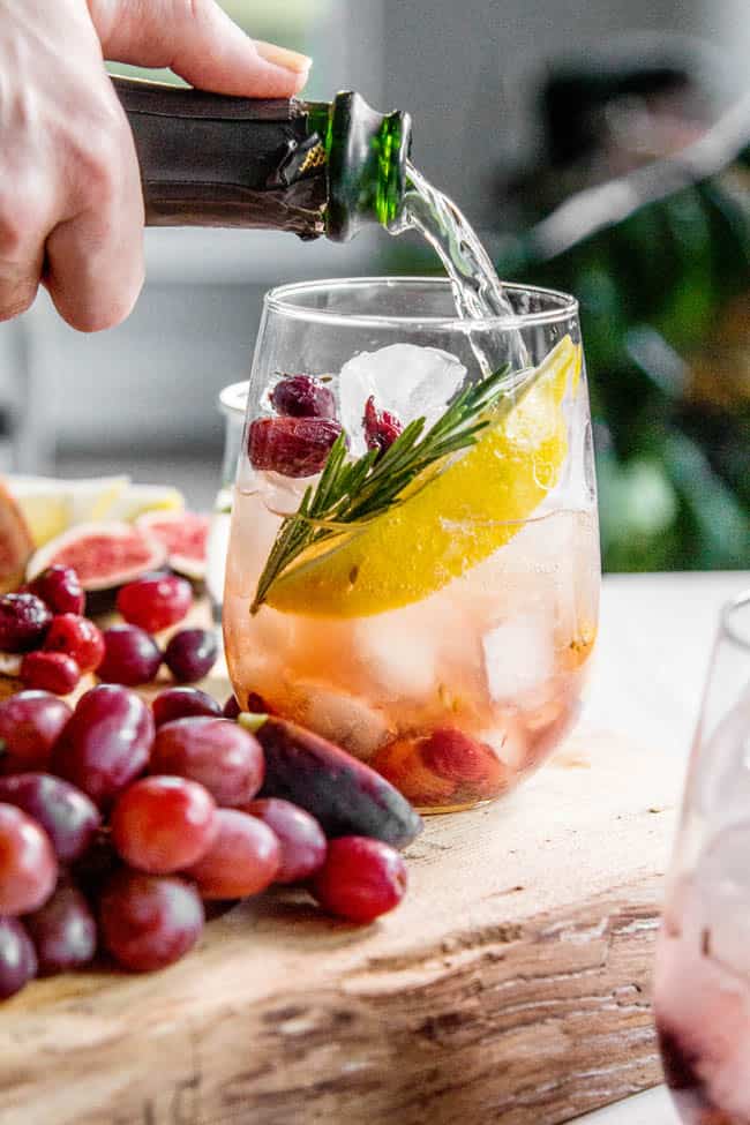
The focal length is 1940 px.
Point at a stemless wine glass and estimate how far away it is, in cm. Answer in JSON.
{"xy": [418, 532], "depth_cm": 42.1}
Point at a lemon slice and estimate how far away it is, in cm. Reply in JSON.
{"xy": [445, 511], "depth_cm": 42.1}
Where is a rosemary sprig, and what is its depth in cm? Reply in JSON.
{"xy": [377, 478], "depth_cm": 41.9}
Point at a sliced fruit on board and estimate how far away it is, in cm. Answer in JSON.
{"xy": [330, 784], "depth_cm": 39.8}
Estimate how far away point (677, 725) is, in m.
0.571
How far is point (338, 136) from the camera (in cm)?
46.5
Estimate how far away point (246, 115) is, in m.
0.470
